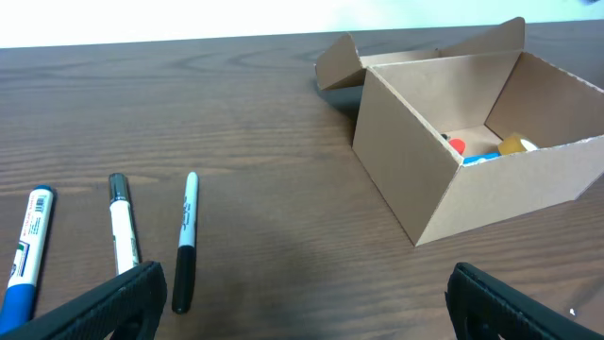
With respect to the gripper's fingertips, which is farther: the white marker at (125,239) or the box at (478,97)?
box
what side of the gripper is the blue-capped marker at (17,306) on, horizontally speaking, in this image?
left
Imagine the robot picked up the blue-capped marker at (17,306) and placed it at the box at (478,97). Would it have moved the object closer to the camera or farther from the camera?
farther
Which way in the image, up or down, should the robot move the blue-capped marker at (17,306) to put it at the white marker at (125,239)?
up
